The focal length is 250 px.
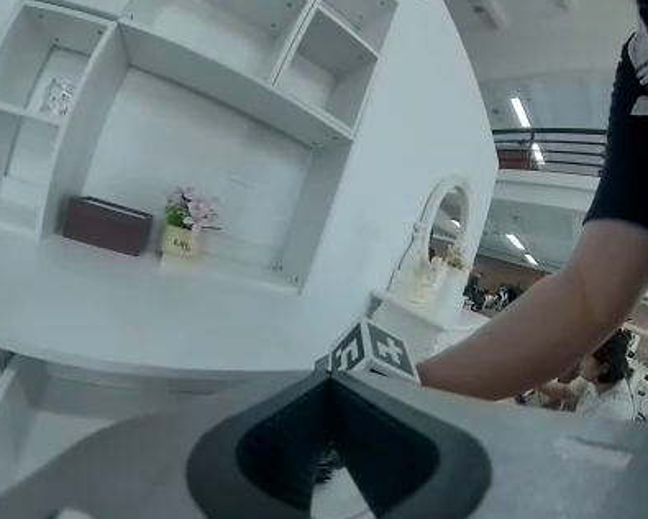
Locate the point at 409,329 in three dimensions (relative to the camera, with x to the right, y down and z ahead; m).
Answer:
(0.392, 0.325, 1.092)

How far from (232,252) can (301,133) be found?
1.530 ft

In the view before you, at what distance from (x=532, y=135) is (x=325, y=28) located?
4.633 m

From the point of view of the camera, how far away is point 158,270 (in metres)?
0.517

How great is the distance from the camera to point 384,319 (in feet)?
3.991

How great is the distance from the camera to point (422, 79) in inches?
43.91

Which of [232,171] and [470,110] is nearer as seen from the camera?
[232,171]

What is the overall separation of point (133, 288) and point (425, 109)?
149.9 centimetres

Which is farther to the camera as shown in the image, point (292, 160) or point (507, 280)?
point (507, 280)

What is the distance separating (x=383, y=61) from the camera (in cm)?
67.3

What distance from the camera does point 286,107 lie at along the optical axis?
605mm

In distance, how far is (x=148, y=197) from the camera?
63.2 cm

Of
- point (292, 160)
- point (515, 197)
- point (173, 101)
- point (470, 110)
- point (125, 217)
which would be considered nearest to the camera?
point (125, 217)

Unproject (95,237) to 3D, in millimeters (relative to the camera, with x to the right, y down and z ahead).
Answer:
(-542, -46, 464)

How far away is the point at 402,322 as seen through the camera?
1.130m

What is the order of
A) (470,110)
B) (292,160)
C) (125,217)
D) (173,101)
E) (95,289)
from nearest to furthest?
(95,289) → (125,217) → (173,101) → (292,160) → (470,110)

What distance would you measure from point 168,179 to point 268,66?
17.53 inches

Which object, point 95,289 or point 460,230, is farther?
point 460,230

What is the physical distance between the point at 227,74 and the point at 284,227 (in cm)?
53.5

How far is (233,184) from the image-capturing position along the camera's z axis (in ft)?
2.507

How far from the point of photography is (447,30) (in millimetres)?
1147

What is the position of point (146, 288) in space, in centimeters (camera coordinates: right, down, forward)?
(-33.7, 5.8, 41.4)

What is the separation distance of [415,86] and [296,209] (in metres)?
0.968
